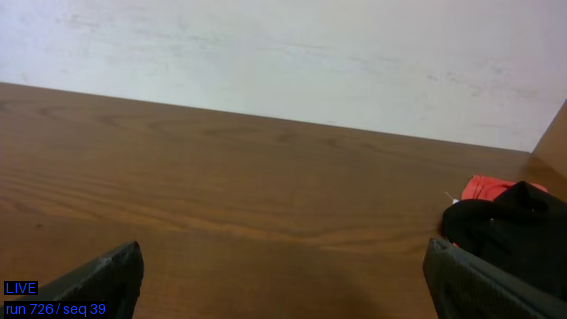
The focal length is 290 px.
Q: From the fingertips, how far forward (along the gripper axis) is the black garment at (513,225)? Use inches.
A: 7.8 in
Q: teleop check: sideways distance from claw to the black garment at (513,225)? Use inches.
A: right: 10.6 in
